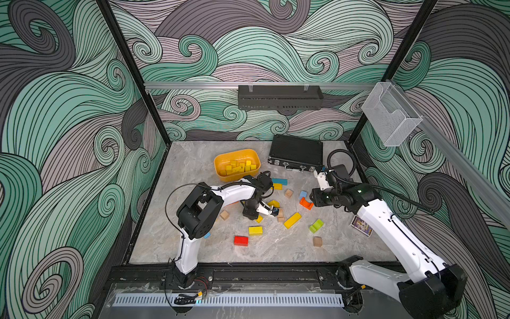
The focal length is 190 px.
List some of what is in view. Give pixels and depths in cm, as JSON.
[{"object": "green arch block", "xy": [318, 224], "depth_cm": 87.6}, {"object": "black electronics box", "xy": [287, 151], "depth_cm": 112.1}, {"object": "white cable duct", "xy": [318, 299], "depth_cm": 71.4}, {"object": "natural wood square block", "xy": [288, 193], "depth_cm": 97.3}, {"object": "yellow block near red", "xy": [253, 231], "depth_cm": 84.0}]
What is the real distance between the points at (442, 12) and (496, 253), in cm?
79.8
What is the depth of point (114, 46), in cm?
80.5
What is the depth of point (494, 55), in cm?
54.4
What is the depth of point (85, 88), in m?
0.66
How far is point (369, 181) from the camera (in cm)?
109.4
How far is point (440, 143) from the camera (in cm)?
66.2
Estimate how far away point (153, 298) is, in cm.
71.2
